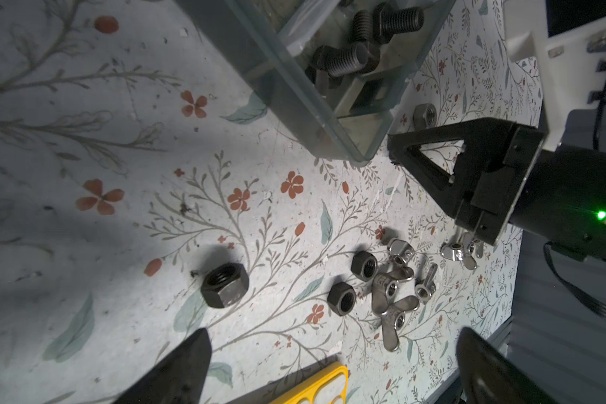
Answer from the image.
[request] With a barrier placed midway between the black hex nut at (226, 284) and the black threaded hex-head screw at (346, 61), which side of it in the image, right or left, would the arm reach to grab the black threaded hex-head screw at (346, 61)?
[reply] Right
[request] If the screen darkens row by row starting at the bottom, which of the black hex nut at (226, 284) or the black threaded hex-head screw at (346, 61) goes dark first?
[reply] The black hex nut
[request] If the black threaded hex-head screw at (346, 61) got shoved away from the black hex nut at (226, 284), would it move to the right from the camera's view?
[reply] Yes
